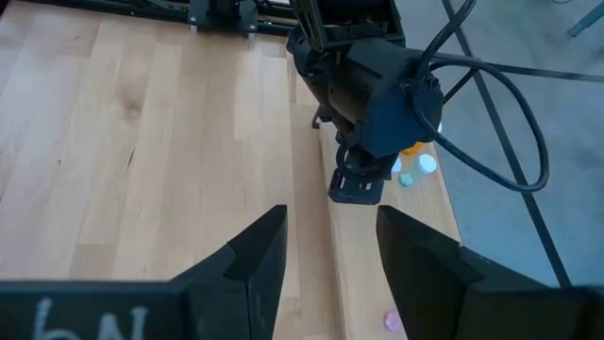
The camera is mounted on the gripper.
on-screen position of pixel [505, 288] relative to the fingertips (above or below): Below.
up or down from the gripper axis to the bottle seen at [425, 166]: Down.
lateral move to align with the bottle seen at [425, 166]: Right 15.8 cm.
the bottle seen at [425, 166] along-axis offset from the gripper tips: 29.1 cm.
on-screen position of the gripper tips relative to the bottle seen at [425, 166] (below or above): Below.
